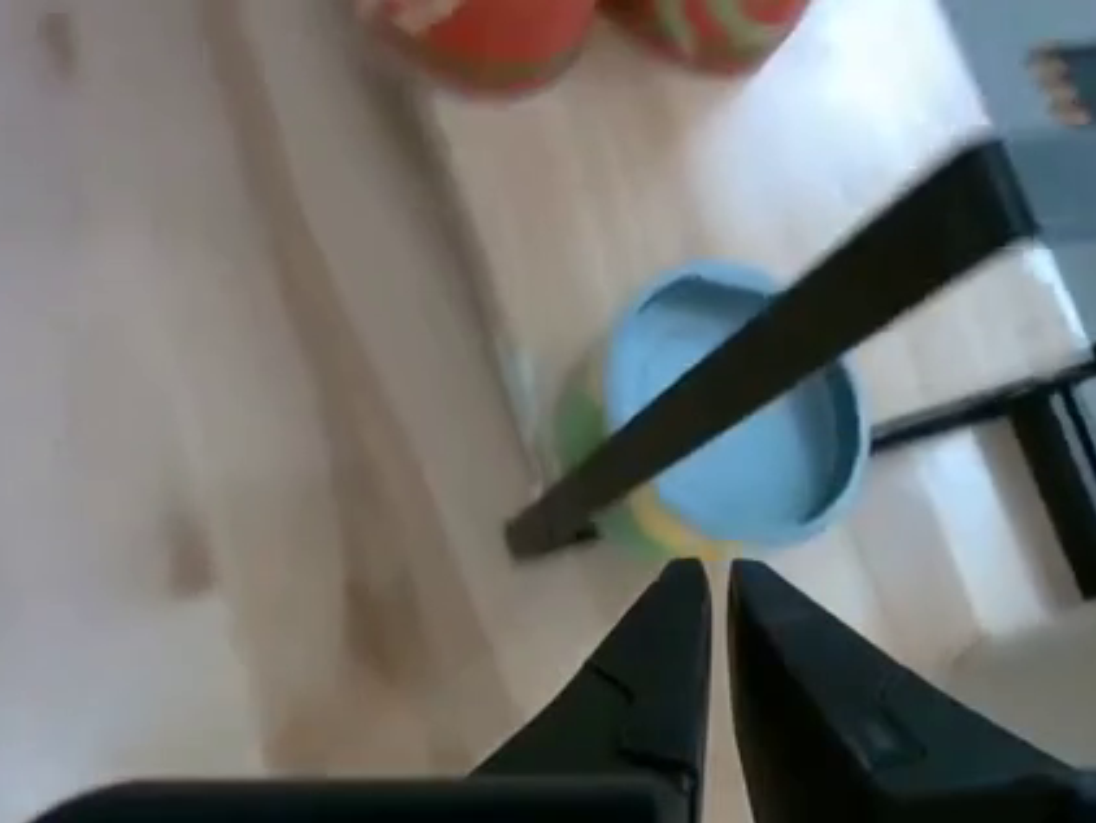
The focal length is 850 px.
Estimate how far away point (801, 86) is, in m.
0.267
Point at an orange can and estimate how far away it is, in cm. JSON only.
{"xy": [494, 48], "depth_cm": 20.7}
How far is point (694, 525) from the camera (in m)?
0.184
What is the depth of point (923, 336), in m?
0.257
